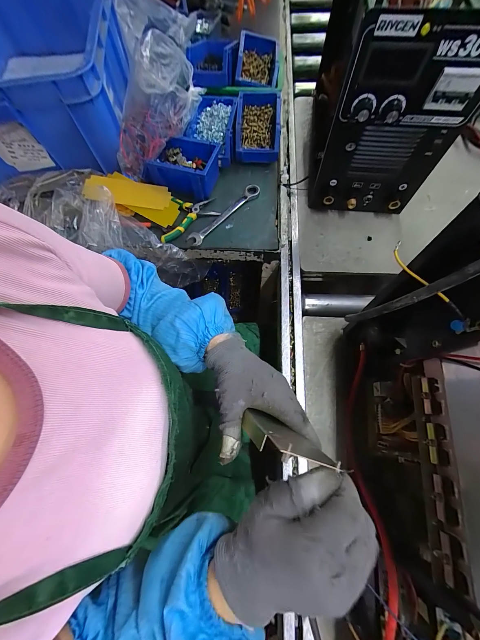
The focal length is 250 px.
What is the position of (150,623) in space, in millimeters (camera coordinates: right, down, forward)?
(-68, 231, 188)

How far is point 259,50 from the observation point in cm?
65.9

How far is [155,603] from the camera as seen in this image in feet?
0.64

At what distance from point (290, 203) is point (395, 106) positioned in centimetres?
24.9

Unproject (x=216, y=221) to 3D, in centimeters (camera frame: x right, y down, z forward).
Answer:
(-5.1, -21.5, 53.7)

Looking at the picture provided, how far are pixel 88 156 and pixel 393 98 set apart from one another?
0.58 m

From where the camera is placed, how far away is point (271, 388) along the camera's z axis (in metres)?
0.27

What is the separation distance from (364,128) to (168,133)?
39.4cm

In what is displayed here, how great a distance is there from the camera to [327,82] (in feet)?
2.01

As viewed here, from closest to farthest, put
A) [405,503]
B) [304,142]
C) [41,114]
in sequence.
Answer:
1. [405,503]
2. [41,114]
3. [304,142]

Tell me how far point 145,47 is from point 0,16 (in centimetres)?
68.5

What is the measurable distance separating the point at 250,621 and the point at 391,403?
0.968 ft

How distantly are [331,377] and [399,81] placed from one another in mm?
456

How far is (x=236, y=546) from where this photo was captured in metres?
0.19

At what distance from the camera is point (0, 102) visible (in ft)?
1.40

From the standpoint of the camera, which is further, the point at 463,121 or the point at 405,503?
the point at 463,121

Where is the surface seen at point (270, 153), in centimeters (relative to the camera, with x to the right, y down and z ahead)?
(7.2, -39.3, 58.3)

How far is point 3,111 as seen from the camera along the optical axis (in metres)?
0.44

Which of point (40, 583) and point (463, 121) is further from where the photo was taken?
point (463, 121)

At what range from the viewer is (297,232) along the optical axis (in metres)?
0.55

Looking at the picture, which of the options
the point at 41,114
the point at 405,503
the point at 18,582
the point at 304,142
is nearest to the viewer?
the point at 18,582

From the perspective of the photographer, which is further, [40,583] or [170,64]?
[170,64]

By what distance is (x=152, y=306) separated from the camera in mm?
333
